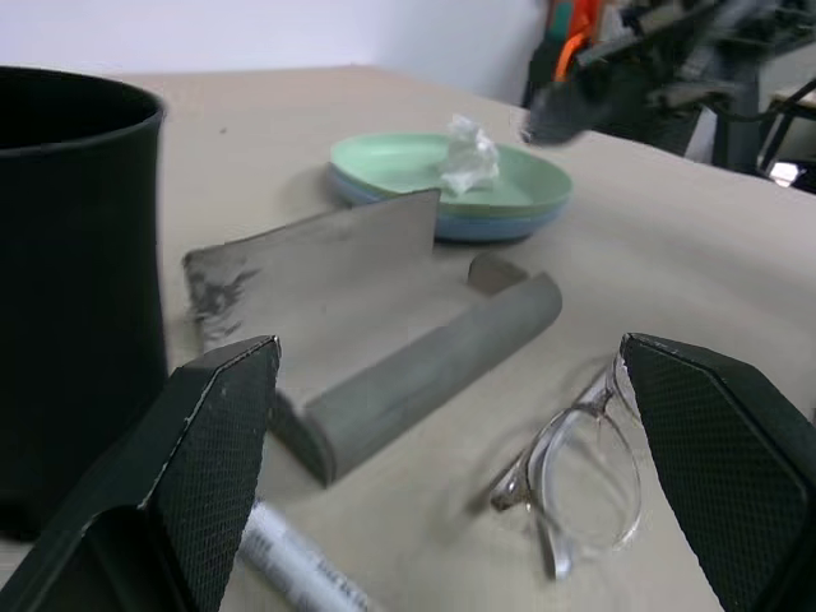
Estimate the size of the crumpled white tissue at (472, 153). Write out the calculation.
True size: about 5.1 cm
Edges: (463, 194), (478, 127)
Size in pixels = sqrt((478 - 463)^2 + (194 - 127)^2) = 69 px
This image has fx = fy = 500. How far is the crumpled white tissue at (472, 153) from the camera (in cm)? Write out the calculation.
Depth = focal length * true size / size in pixels = 500 * 5.1 / 69 = 37.0 cm
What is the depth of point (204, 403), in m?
0.068
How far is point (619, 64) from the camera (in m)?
0.218
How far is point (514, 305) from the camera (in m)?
0.238
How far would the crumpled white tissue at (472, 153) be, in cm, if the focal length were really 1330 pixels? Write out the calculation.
Depth = focal length * true size / size in pixels = 1330 * 5.1 / 69 = 98.3 cm
